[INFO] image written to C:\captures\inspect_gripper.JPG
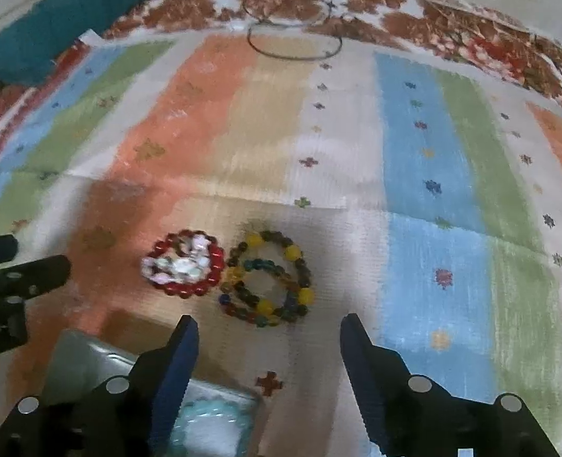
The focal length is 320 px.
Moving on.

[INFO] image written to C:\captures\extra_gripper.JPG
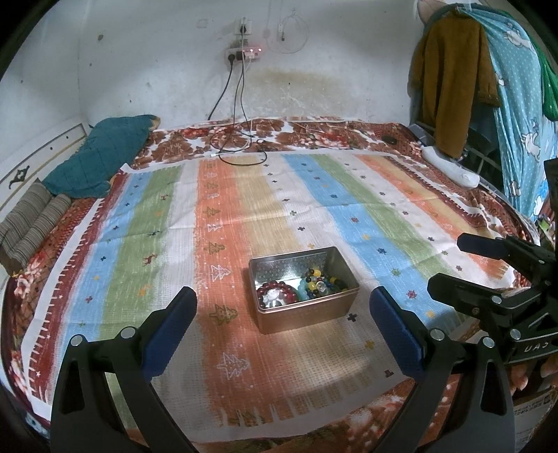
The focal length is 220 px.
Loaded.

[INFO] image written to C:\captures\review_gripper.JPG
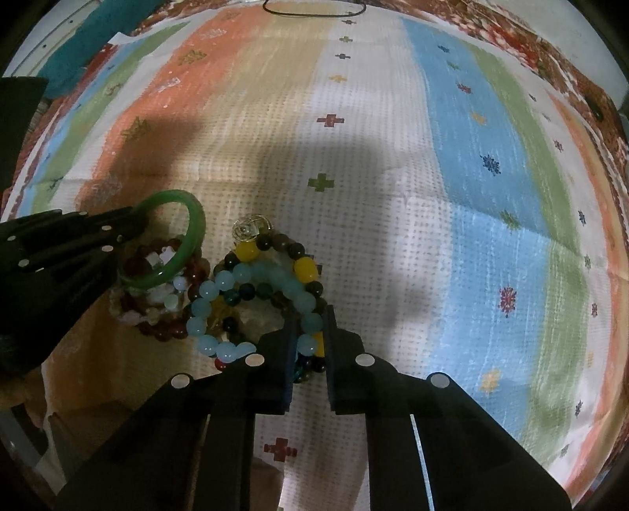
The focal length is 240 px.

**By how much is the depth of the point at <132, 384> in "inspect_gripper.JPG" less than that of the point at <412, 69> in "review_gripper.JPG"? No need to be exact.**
0.11 metres

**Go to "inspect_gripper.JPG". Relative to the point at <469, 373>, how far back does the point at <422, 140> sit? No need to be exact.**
0.16 metres

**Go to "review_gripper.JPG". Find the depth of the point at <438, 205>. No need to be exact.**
0.14 metres

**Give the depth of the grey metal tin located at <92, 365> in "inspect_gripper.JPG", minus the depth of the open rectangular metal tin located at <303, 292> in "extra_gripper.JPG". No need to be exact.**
-0.15 metres

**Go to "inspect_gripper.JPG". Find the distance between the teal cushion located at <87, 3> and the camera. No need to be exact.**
0.56 metres

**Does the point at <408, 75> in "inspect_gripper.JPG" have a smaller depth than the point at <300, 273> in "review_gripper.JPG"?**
no

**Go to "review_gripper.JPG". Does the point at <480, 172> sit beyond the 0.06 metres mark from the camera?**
yes

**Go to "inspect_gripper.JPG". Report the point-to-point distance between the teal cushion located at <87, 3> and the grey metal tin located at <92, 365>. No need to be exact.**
0.84 metres

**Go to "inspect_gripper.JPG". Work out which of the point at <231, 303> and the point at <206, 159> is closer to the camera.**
the point at <231, 303>

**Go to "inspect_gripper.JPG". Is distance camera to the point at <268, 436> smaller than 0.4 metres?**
yes

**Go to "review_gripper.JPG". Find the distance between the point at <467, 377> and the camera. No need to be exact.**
0.12 metres

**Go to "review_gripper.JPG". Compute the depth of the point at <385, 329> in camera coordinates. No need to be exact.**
0.13 metres

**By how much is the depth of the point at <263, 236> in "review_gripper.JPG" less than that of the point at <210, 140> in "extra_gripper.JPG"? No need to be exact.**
0.73 metres

